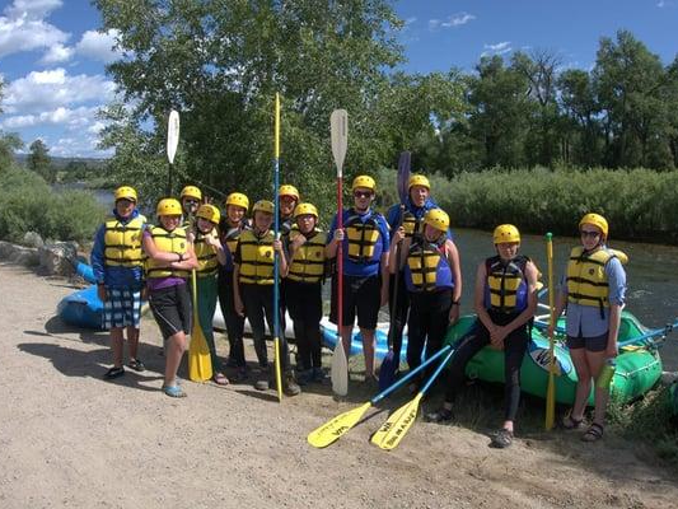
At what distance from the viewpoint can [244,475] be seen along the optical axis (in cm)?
361

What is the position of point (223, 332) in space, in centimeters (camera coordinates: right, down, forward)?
(-131, 88, 735)

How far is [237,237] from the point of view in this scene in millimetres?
5322

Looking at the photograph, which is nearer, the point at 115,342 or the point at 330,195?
the point at 115,342

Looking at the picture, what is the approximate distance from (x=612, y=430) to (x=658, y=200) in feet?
65.9

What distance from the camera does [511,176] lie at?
3090cm

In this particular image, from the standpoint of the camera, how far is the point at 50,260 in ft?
33.6

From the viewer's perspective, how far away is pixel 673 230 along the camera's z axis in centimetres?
2164

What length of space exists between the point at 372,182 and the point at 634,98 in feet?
128

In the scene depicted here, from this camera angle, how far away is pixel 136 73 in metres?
9.40

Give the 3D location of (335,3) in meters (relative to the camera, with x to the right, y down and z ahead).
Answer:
(-0.05, -3.59, 9.27)

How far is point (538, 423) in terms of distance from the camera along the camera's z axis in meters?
4.63

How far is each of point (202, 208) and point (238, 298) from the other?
78cm

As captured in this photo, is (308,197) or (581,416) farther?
(308,197)

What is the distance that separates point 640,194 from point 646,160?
65.1 feet

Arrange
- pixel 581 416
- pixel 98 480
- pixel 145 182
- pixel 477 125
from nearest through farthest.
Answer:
pixel 98 480
pixel 581 416
pixel 145 182
pixel 477 125

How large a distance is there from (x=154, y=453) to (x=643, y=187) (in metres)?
22.8

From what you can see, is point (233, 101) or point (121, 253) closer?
point (121, 253)

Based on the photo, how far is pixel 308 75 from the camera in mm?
8988

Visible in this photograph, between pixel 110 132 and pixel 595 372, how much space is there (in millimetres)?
7190

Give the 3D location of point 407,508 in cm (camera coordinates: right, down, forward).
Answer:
(35, 130, 332)

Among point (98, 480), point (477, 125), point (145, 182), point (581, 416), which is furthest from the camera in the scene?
point (477, 125)

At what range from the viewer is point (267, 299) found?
5.21m
